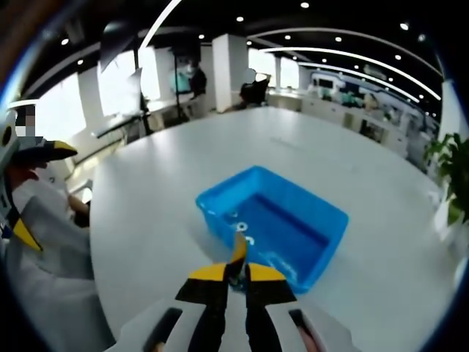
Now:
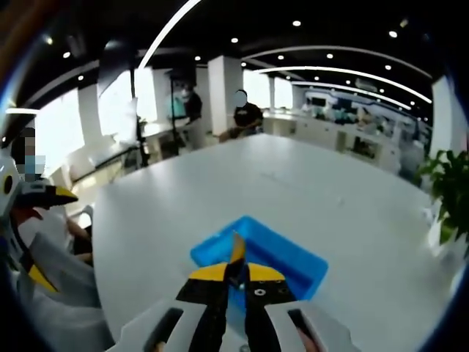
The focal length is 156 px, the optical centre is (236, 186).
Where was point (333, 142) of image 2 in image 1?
[340, 122]
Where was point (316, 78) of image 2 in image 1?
[324, 60]
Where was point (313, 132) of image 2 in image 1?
[319, 111]
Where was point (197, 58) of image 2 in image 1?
[201, 36]
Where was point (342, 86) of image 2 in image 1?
[350, 71]
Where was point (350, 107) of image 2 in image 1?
[358, 92]
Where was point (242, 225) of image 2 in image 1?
[252, 175]
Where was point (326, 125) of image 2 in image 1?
[333, 106]
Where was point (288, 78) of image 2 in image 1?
[295, 59]
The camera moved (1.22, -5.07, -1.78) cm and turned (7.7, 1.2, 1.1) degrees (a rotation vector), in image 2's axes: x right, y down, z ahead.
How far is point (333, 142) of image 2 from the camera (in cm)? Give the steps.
In image 1: (340, 122)
Lens distortion: too large to triangulate
Depth by eye ≈ 202.1 cm
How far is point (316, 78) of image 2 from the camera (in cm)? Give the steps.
In image 1: (324, 60)
Lens distortion: too large to triangulate
Depth by eye ≈ 407.7 cm
